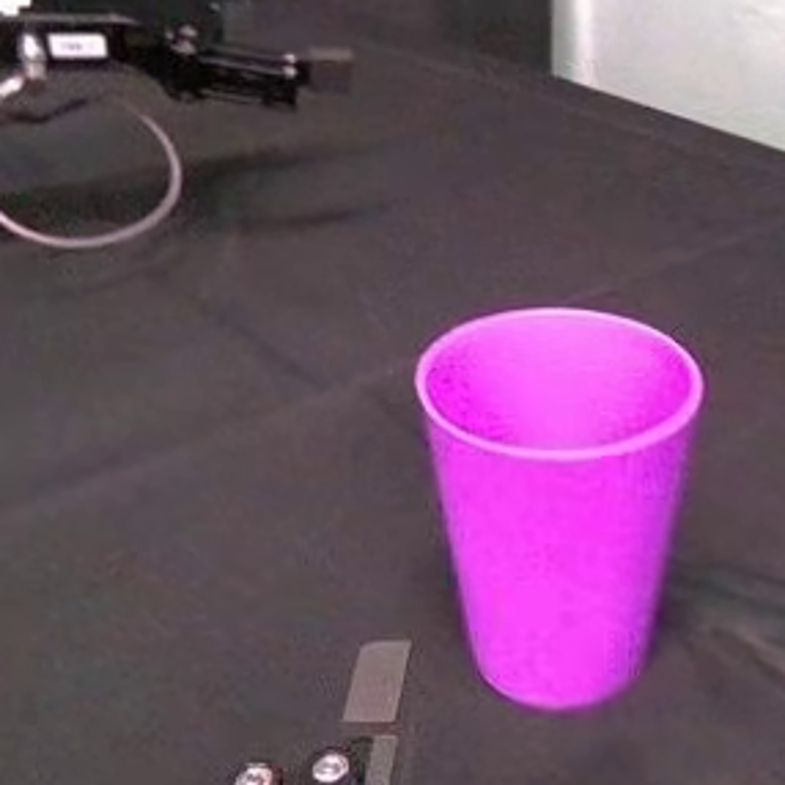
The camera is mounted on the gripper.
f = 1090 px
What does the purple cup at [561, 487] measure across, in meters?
0.054 m
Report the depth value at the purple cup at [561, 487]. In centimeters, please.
21.7 cm
